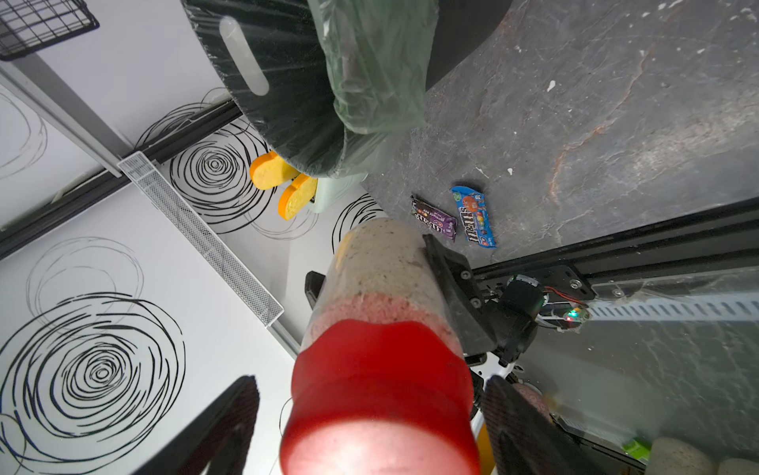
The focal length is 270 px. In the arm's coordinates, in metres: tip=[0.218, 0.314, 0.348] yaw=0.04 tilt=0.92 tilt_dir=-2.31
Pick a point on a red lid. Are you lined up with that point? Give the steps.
Red lid: at (383, 394)
Going straight down, the gripper lands at: (658, 18)
Error right in the picture ~ 0.003 m
Error up in the picture ~ 0.025 m (as if seen from straight overhead; perspective puts the point's pixel below the landing spot)
Picture right, in the arm's axes = (cos(yaw), sin(yaw)) = (cos(0.04), sin(0.04)) = (0.999, 0.040)
Picture up, in the arm's axes = (-sin(yaw), cos(yaw)) = (-0.040, 0.999)
Move = error right * picture right + error up * picture up = 0.003 * (0.999, 0.040) + 0.025 * (-0.040, 0.999) = (0.002, 0.025) m
Target = tip + move = (0.218, 0.314) + (0.002, 0.025) = (0.220, 0.339) m
Distance to move = sqrt(0.002**2 + 0.025**2) = 0.025 m
Lined up (within 0.02 m)? 0.025 >= 0.02, so no
